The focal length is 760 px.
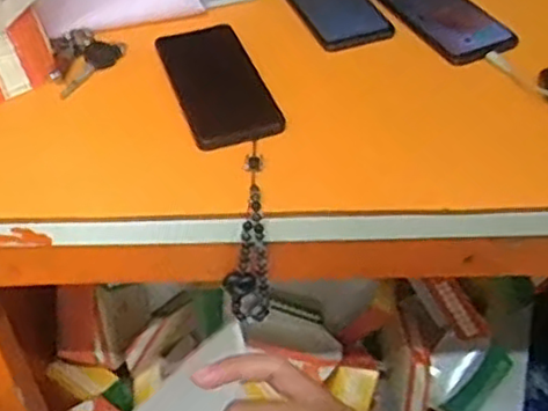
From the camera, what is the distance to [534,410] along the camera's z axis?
1038 millimetres

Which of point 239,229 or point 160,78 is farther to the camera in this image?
point 160,78

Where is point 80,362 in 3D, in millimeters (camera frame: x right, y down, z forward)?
(-246, 199, 981)

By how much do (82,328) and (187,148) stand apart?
0.450 meters

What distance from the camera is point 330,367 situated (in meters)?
0.982

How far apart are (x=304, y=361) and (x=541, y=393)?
0.328m

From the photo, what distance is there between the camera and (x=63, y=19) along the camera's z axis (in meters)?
0.739

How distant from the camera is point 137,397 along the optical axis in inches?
41.48

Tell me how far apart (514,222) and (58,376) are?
653 mm

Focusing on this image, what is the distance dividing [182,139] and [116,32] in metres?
0.174

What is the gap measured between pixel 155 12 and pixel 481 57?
1.039 feet

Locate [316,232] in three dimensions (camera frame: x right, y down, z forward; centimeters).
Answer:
(3.2, 2.0, 58.9)

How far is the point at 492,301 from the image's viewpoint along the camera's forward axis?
1038 millimetres

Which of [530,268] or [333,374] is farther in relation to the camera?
[333,374]

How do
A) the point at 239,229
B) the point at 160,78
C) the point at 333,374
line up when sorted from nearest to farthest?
the point at 239,229 < the point at 160,78 < the point at 333,374

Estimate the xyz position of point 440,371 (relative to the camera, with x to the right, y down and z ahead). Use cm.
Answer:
(23.0, 22.7, 108.9)

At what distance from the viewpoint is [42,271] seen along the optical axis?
617mm

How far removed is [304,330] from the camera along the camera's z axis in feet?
3.455

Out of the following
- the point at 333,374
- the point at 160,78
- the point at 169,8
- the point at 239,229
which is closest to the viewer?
the point at 239,229

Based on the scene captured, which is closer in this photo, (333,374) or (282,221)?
(282,221)

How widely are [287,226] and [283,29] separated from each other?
24.3cm

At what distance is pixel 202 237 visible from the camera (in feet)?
1.899

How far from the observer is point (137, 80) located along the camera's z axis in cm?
67.5
